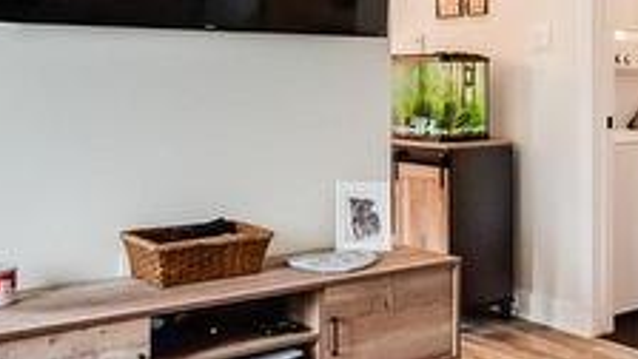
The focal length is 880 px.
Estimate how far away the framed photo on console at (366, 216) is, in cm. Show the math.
Opposite edges: (363, 180), (363, 250)
Actual size ≈ 22.6 cm
Size in pixels = 250 − 180 = 70 px
Distance = focal length × actual size ÷ size in pixels = 880 × 22.6 ÷ 70 = 284.1 cm
